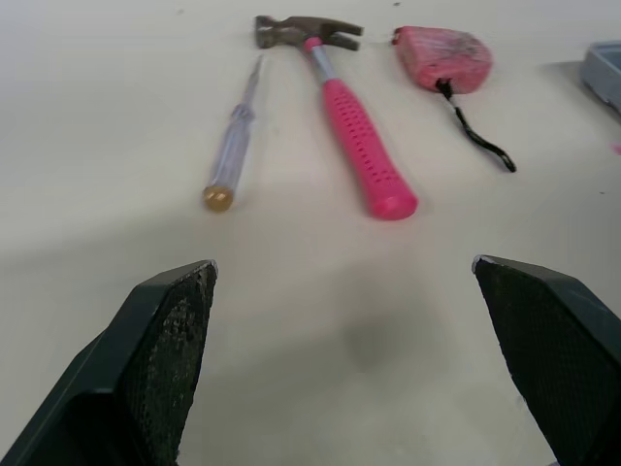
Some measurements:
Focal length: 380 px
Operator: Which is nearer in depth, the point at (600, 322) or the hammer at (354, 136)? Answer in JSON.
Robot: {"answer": "point at (600, 322)"}
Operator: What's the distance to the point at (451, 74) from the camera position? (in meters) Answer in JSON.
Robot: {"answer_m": 0.243}
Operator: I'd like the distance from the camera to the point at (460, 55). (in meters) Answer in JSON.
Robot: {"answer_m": 0.252}
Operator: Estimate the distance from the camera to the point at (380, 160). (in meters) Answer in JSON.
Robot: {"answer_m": 0.180}
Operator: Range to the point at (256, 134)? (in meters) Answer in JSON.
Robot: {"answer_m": 0.201}
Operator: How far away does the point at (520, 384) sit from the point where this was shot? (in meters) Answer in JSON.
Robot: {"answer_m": 0.083}
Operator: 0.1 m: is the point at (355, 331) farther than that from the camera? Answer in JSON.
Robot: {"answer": true}
